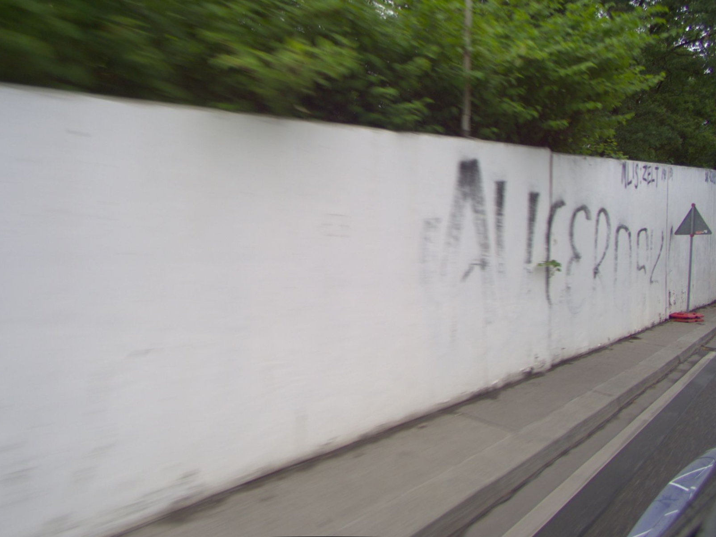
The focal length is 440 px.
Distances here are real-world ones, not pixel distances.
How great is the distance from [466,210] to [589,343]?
396cm

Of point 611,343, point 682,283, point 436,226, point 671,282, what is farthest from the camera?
point 682,283

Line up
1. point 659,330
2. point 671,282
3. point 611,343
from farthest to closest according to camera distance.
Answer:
point 671,282 > point 659,330 > point 611,343

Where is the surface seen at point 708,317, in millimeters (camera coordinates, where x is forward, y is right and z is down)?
(12420, 9209, 1234)

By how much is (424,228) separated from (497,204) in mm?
1347

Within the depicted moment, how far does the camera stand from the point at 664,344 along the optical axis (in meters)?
8.29

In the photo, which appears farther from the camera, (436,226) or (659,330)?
(659,330)

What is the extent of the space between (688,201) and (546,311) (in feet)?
36.3

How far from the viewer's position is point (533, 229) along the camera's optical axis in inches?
223

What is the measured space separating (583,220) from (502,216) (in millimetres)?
2549

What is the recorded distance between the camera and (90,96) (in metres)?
2.05

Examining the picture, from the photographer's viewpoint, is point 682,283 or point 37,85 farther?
point 682,283

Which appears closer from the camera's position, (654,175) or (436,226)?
(436,226)

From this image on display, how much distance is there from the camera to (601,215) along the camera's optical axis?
24.7 ft

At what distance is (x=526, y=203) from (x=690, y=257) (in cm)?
1168

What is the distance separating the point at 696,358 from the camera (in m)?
7.86

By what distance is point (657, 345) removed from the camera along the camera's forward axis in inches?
316

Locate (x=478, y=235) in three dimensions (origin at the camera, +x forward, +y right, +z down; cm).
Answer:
(472, 124, -33)

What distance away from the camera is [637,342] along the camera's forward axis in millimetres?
8267

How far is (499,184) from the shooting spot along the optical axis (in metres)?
5.02

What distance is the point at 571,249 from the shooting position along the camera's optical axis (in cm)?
659

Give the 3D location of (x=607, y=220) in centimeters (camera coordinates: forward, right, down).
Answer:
(781, 420, -79)

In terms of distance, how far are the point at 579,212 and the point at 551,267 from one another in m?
1.29
